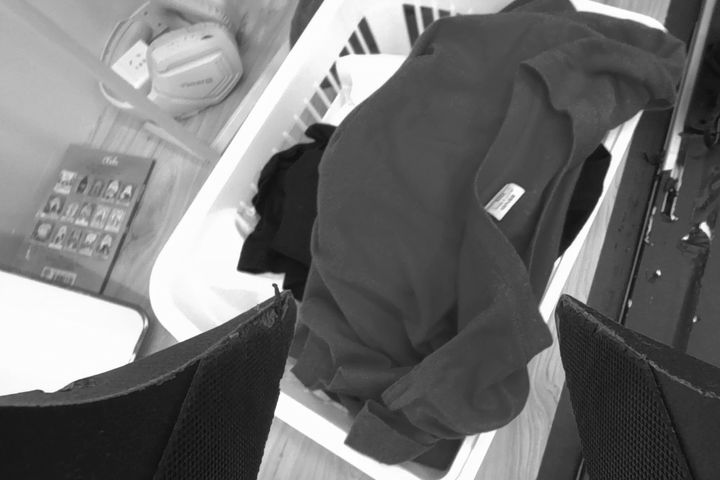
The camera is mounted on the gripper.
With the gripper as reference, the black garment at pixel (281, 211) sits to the left.
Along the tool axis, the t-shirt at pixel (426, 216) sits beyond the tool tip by 13.0 cm.
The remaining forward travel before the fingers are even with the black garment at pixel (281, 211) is 21.3 cm.
